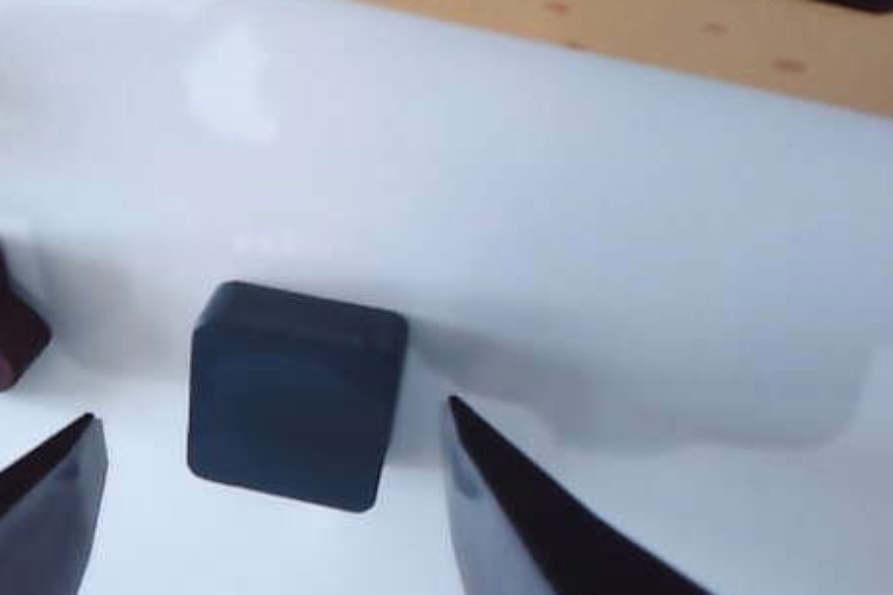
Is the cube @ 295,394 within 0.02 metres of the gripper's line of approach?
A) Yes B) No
A
